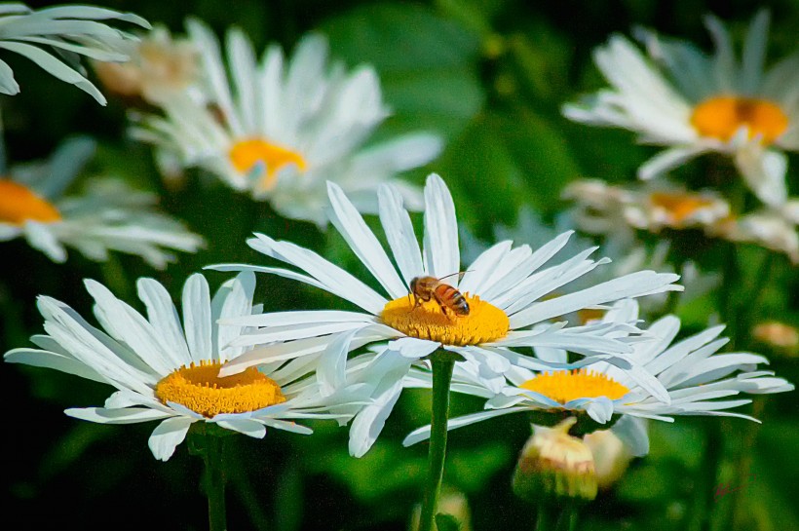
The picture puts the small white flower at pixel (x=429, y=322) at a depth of 32 cm.
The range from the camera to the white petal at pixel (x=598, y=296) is 32 cm.
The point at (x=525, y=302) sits 33 cm from the camera.
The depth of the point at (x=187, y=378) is 32 cm.
